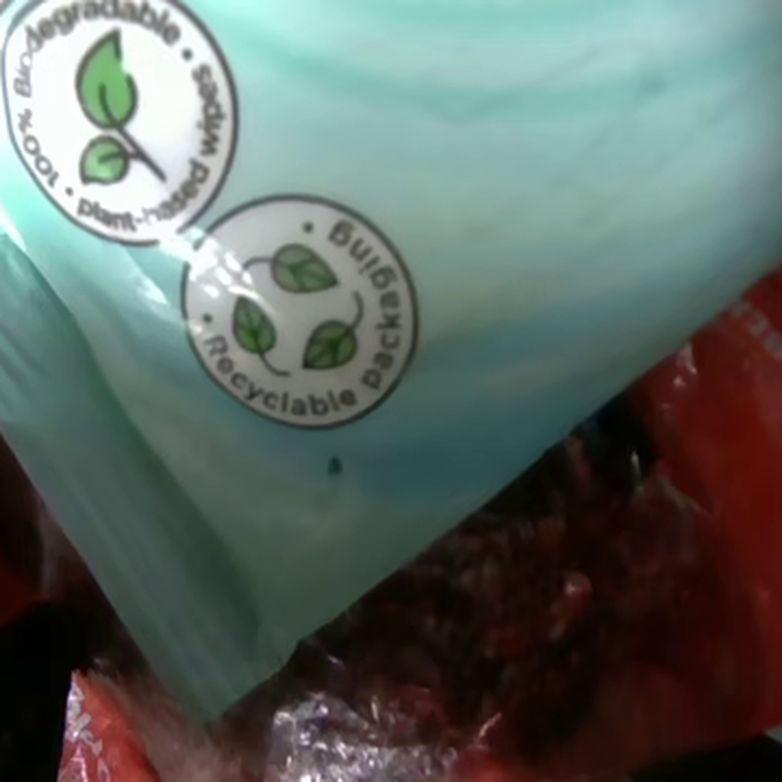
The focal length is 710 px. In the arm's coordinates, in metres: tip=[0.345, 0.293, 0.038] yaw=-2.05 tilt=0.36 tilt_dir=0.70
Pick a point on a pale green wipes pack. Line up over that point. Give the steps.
Pale green wipes pack: at (376, 318)
Going straight down, the gripper lands at: (291, 641)
Offset right in the picture ≈ 0.018 m
Offset up in the picture ≈ 0.053 m
Picture right, in the arm's axes = (cos(yaw), sin(yaw)) = (cos(-2.05), sin(-2.05)) = (-0.461, -0.887)
Picture up, in the arm's axes = (-sin(yaw), cos(yaw)) = (0.887, -0.461)
Move = offset right × picture right + offset up × picture up = 0.018 × (-0.461, -0.887) + 0.053 × (0.887, -0.461) = (0.039, -0.040) m
Goal = tip + move = (0.345, 0.293) + (0.039, -0.040) = (0.384, 0.253) m
Length of the move = √(0.039² + (-0.040)²) = 0.056 m
Already lined up (within 0.02 m)? 0.056 ≥ 0.02, so no
